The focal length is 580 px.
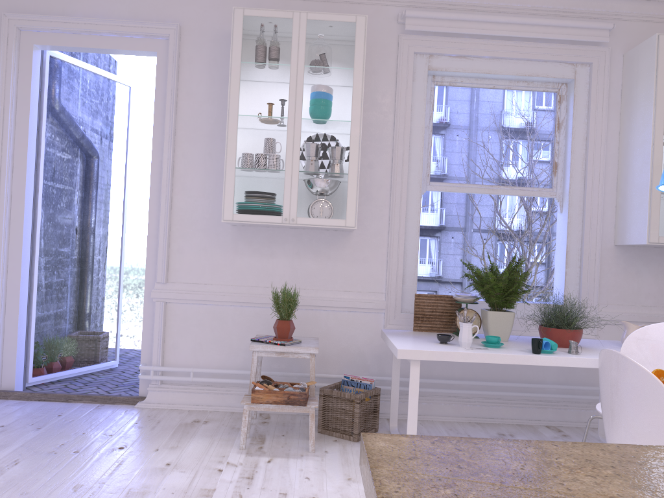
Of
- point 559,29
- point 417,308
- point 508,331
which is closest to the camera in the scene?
point 508,331

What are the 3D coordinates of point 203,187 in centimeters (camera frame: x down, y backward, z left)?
(-42, -387, 86)

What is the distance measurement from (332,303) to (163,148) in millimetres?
1541

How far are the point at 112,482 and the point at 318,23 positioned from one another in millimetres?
2745

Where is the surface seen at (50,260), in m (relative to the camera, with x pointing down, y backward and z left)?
(0.08, -4.21, 2.06)

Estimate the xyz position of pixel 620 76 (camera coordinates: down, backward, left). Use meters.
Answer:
(-1.18, -3.95, -1.98)

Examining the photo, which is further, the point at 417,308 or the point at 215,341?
the point at 215,341

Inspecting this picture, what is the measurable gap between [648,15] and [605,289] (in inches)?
74.6

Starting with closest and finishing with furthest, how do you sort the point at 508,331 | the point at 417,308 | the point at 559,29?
the point at 508,331 → the point at 417,308 → the point at 559,29

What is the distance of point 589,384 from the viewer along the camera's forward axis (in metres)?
3.93

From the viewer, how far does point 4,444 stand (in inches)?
118

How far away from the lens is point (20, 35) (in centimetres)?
389

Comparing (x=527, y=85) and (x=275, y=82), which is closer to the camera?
(x=275, y=82)

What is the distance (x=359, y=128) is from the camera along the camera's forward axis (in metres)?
3.50

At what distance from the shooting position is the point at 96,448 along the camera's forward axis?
9.86 ft

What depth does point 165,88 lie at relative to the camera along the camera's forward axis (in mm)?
3915

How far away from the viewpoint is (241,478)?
8.88 feet

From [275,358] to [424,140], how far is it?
180 cm

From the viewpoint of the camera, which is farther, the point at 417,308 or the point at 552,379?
the point at 552,379

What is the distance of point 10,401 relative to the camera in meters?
3.78

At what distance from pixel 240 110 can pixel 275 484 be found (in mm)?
2114

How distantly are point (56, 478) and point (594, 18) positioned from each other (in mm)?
4236

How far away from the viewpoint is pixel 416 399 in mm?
2921
